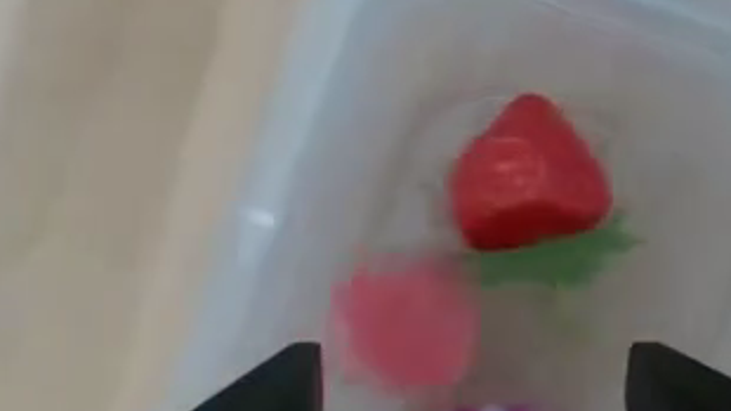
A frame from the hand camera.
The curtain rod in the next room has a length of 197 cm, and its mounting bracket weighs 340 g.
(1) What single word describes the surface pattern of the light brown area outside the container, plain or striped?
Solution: Plain
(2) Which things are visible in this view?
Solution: A plastic container, a toy strawberry, a round pink object and gripper fingers
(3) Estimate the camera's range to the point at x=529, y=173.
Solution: 14.4 cm
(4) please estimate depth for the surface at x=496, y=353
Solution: 17.1 cm
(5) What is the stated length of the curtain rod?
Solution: The stated length of the curtain rod is 197 cm.
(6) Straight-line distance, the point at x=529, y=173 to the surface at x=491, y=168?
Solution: 0.7 cm
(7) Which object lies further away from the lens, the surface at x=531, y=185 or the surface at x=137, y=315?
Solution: the surface at x=137, y=315
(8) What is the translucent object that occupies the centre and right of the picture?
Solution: A plastic container
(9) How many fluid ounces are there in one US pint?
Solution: 16 fluid ounces
